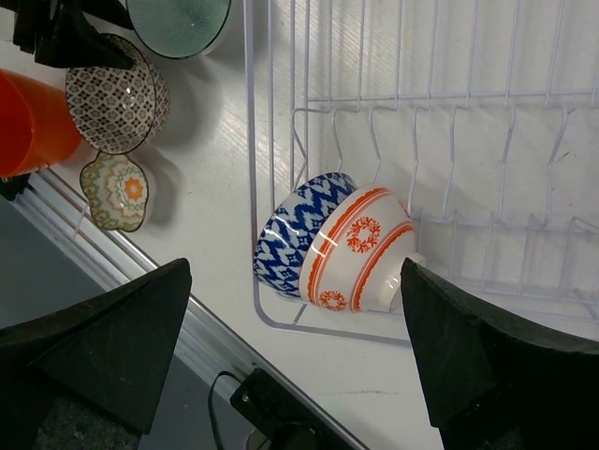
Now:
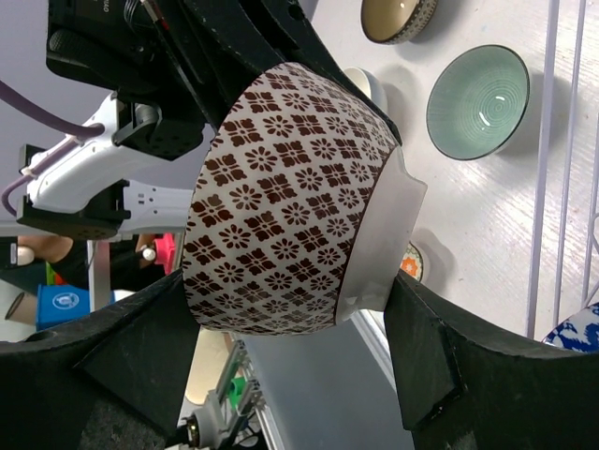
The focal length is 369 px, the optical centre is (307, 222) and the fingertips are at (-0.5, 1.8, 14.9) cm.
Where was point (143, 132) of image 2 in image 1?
out of view
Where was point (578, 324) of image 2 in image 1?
[288, 207]
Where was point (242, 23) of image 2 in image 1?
out of view
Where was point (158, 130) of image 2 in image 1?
out of view
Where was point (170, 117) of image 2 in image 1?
out of view
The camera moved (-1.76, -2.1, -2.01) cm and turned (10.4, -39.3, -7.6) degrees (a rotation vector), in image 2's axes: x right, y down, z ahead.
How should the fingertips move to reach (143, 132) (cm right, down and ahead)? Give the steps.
In image 1: out of view, so can't triangulate
Depth ~ 30.9 cm
Right of the camera = (x - centre x) * depth / focal length = (143 - 307) * 30.9 / 369 = -13.7 cm
Down from the camera = (y - centre y) * depth / focal length = (132 - 222) * 30.9 / 369 = -7.5 cm
From the fingertips = (right, down, depth) - fingertips = (-13.7, -7.5, 30.9) - (-0.5, 1.8, 14.9) = (-13.2, -9.3, 16.0) cm
Between the fingers? no
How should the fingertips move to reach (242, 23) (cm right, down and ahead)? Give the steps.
In image 1: out of view, so can't triangulate
Depth ~ 16.5 cm
Right of the camera = (x - centre x) * depth / focal length = (242 - 307) * 16.5 / 369 = -2.9 cm
Down from the camera = (y - centre y) * depth / focal length = (23 - 222) * 16.5 / 369 = -8.9 cm
From the fingertips = (right, down, depth) - fingertips = (-2.9, -8.9, 16.5) - (-0.5, 1.8, 14.9) = (-2.4, -10.7, 1.6) cm
Between the fingers? no
